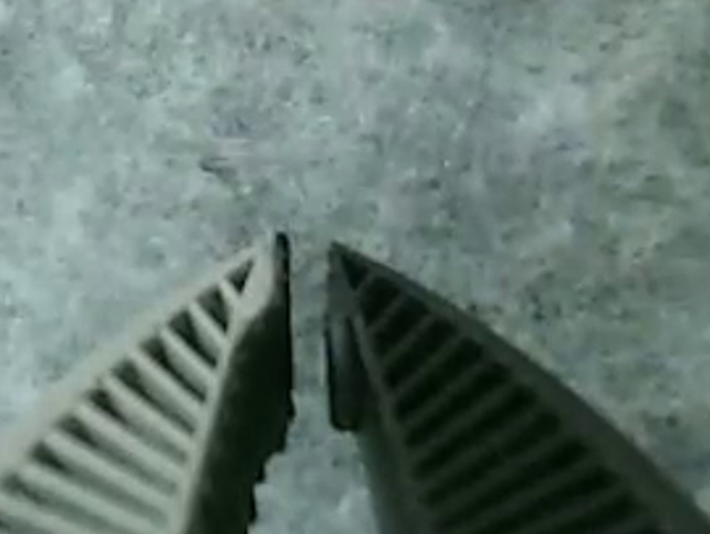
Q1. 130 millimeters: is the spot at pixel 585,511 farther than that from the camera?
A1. Nope.

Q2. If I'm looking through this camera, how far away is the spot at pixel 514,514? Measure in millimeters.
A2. 91 millimeters.

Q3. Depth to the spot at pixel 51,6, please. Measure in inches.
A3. 5.9 inches.

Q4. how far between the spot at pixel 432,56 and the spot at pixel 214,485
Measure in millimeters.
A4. 69 millimeters.

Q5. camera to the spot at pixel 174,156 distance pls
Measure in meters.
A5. 0.147 meters.

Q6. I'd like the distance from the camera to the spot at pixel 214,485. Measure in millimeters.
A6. 96 millimeters.

